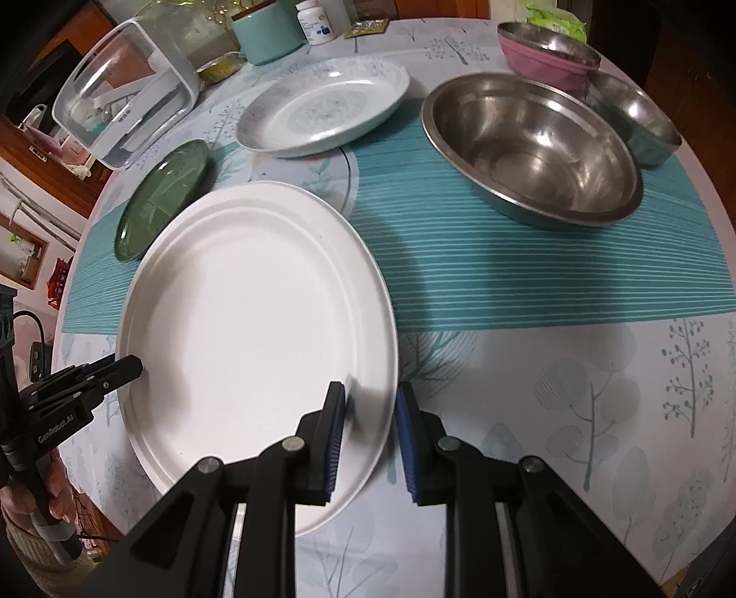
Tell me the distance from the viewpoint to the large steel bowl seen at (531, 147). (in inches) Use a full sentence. The z-distance from the camera to the large steel bowl seen at (531, 147) is 6.4 inches.
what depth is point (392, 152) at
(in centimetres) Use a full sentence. Measured from the camera, point (392, 152) is 19.5 centimetres away.
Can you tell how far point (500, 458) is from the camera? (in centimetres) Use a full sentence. In this image, the depth of point (500, 458) is roughly 12.6 centimetres.
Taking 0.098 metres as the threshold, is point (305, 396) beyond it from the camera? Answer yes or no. yes
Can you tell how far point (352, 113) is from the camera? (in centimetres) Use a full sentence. The estimated depth of point (352, 113) from the camera is 21.2 centimetres.
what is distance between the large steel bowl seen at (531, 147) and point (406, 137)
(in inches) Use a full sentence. The 3D distance between the large steel bowl seen at (531, 147) and point (406, 137) comes to 4.0 inches.
